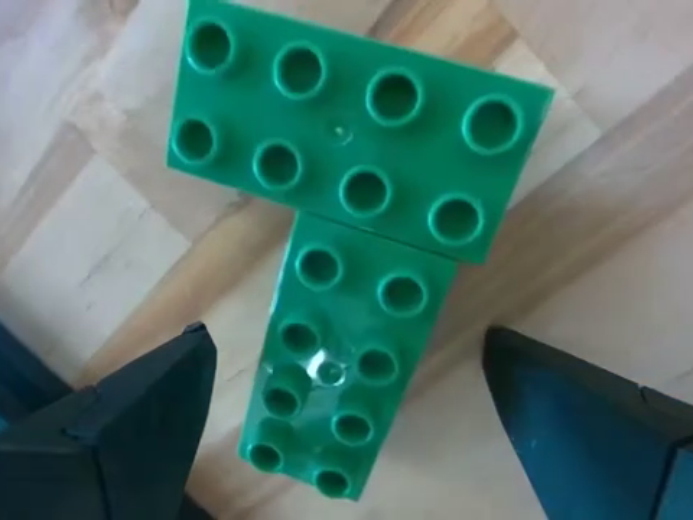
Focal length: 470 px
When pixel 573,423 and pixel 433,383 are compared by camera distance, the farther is pixel 433,383.
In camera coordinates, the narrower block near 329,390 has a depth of 0.10 meters.
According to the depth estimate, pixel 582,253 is 0.10 meters from the camera.
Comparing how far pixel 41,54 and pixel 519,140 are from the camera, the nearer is pixel 519,140.
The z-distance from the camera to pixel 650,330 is 0.10 meters.
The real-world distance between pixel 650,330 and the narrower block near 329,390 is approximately 0.07 meters.
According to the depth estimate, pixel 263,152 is 0.08 meters from the camera.
